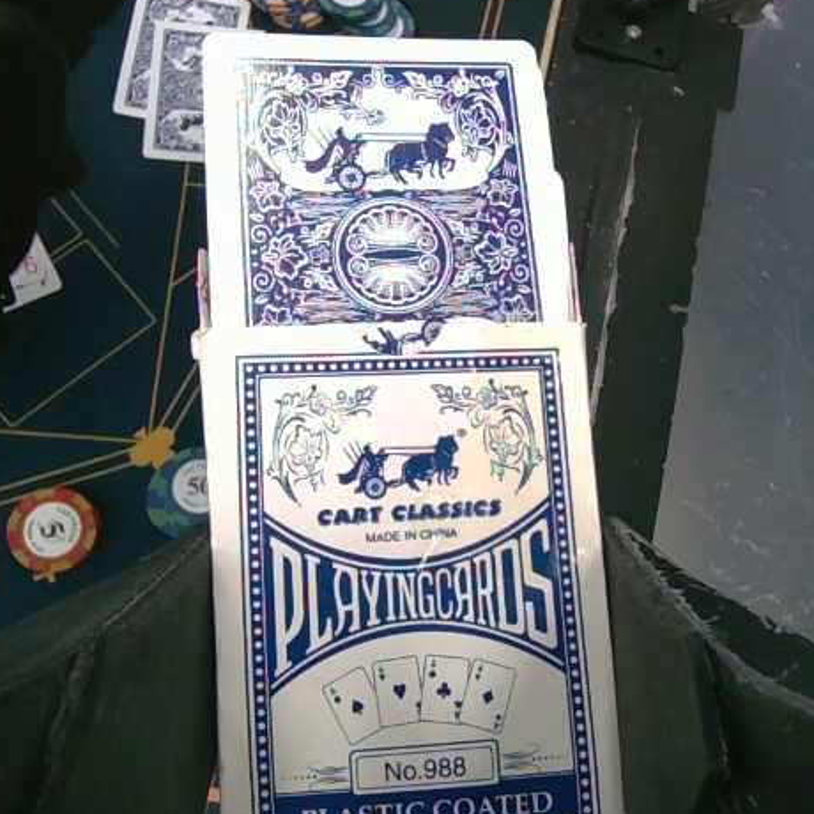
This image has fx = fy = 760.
Q: How wide does the hand have to open to take the blue-backed card at (388,220), in metres? Reply in plain English.
A: It measures about 0.062 m.
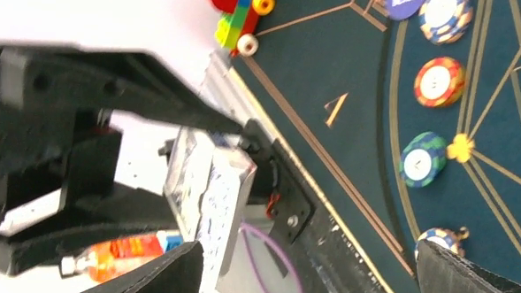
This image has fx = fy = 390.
Q: How wide does the hand have to open to take the orange-striped chip at (440,80), in metres? Reply in plain English.
A: It measures about 0.042 m.
